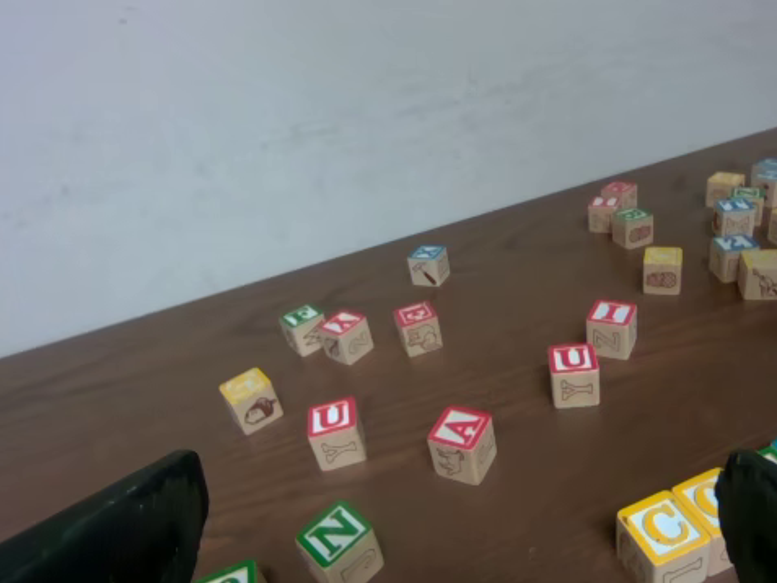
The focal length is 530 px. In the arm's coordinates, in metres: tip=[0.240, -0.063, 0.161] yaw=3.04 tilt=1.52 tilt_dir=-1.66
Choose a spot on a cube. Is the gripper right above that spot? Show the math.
Cube: at (461, 438)
Spot straight below the gripper: below the picture
Offset right in the picture: about -0.017 m
Offset up in the picture: about 0.153 m
Picture right, in the arm's axes = (cos(yaw), sin(yaw)) = (cos(3.04), sin(3.04)) = (-0.995, 0.101)
Picture up, in the arm's axes = (-sin(yaw), cos(yaw)) = (-0.101, -0.995)
Move = offset right * picture right + offset up * picture up = -0.017 * (-0.995, 0.101) + 0.153 * (-0.101, -0.995) = (0.001, -0.154) m
Goal = tip + move = (0.240, -0.063) + (0.001, -0.154) = (0.241, -0.217) m
Distance to move = sqrt(0.001^2 + (-0.154)^2) = 0.154 m
Lined up (within 0.02 m)? 0.154 >= 0.02, so no
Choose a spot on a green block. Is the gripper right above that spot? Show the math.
Green block: at (339, 528)
Spot straight below the gripper: below the picture
Offset right in the picture: about -0.078 m
Offset up in the picture: about 0.104 m
Picture right, in the arm's axes = (cos(yaw), sin(yaw)) = (cos(3.04), sin(3.04)) = (-0.995, 0.101)
Picture up, in the arm's axes = (-sin(yaw), cos(yaw)) = (-0.101, -0.995)
Move = offset right * picture right + offset up * picture up = -0.078 * (-0.995, 0.101) + 0.104 * (-0.101, -0.995) = (0.067, -0.111) m
Goal = tip + move = (0.240, -0.063) + (0.067, -0.111) = (0.307, -0.174) m
Distance to move = sqrt(0.067^2 + (-0.111)^2) = 0.130 m
Lined up (within 0.02 m)? 0.130 >= 0.02, so no
